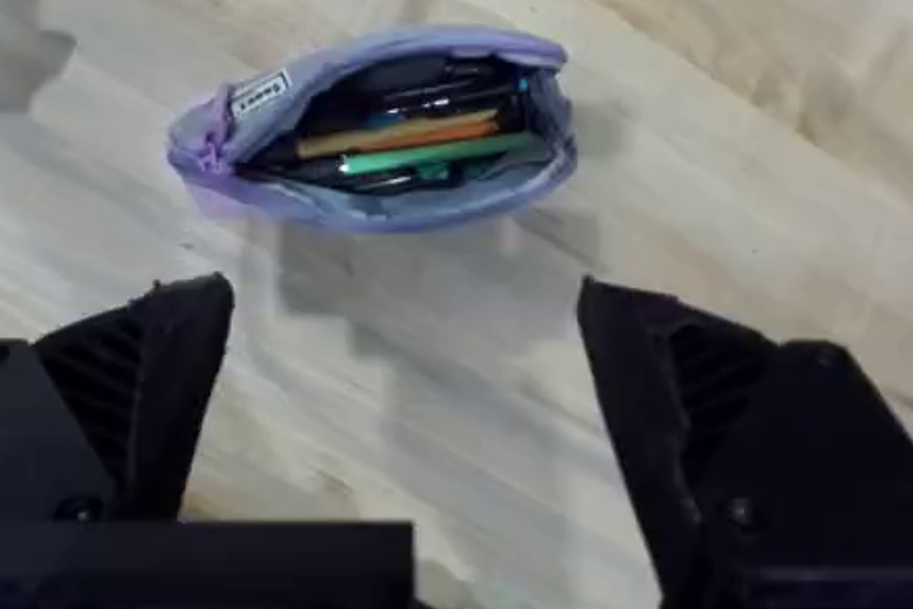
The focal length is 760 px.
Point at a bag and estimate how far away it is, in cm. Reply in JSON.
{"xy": [409, 80], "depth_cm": 40.9}
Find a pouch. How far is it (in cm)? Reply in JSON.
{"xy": [230, 128], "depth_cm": 37.9}
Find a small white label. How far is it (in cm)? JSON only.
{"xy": [272, 86], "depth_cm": 39.6}
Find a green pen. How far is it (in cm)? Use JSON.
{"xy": [397, 159], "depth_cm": 42.1}
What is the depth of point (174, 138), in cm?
41.1
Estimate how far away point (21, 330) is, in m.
0.46
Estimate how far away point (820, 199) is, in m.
0.48
